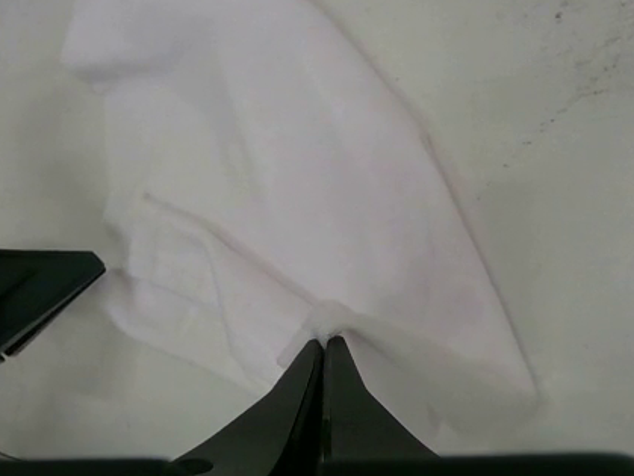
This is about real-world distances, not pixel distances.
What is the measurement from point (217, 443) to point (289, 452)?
0.012 metres

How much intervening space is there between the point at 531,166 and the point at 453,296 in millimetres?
61

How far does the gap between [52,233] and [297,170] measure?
26.2cm

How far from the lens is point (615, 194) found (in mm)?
209

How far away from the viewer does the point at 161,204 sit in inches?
15.07

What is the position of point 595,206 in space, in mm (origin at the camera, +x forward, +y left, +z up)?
(213, -102, 12)

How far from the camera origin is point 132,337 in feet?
1.308

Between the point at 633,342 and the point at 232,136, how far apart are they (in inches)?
9.12

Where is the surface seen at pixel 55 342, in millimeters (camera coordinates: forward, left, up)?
(466, 203, -81)

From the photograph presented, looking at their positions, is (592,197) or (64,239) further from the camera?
(64,239)

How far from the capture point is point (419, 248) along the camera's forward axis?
0.841 feet

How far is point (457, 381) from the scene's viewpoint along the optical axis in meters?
0.239

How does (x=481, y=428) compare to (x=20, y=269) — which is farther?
(x=20, y=269)

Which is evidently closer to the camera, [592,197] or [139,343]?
[592,197]

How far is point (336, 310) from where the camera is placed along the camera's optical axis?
0.282 metres

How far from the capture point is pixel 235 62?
0.343 m

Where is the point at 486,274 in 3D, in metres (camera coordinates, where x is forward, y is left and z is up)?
(0.237, -0.068, -0.015)

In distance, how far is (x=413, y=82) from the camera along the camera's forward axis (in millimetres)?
267

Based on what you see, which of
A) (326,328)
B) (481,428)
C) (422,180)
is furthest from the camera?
(326,328)

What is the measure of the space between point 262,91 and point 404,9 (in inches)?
3.60

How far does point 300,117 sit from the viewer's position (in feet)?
1.011

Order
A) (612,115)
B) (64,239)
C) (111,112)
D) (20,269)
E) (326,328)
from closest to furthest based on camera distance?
1. (612,115)
2. (326,328)
3. (20,269)
4. (111,112)
5. (64,239)
